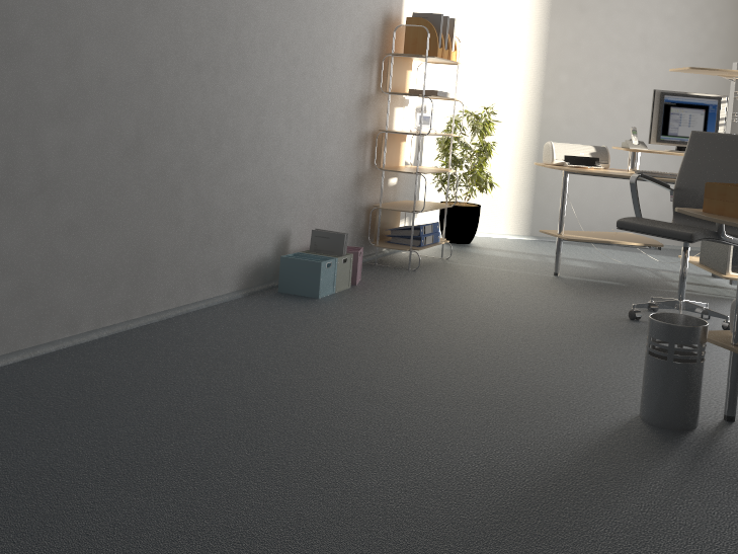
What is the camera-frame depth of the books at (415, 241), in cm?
608.2
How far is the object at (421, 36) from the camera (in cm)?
596.2
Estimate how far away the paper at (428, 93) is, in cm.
612.9
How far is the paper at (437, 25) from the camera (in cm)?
598.1
